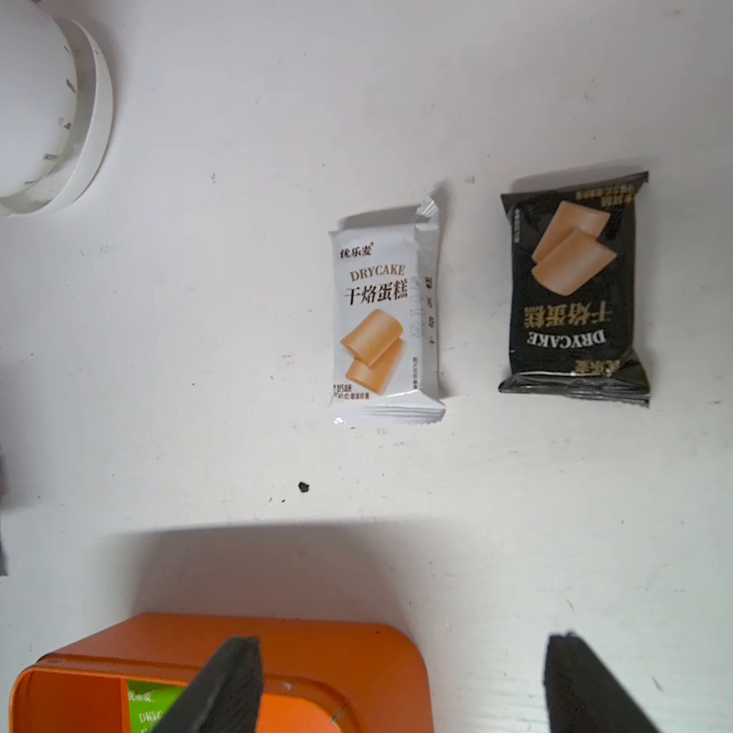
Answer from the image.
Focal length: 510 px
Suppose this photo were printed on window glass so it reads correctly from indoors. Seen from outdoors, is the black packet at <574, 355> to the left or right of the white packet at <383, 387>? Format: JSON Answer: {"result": "left"}
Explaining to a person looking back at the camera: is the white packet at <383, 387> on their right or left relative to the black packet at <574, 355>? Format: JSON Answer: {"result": "right"}
